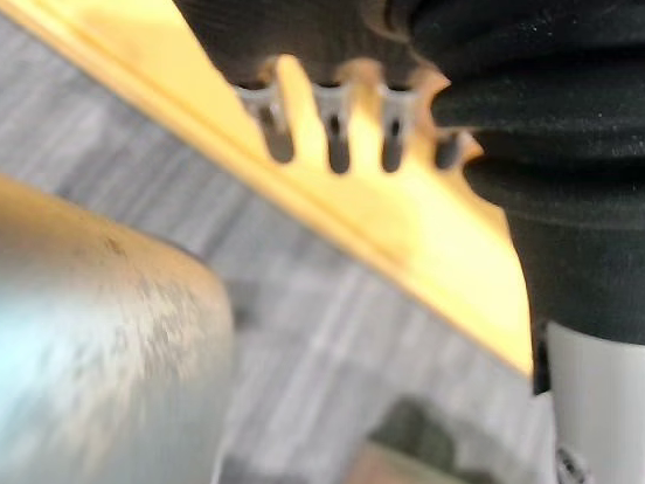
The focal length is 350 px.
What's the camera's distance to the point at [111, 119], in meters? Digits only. 0.493
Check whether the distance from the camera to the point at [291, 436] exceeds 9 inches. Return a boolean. True
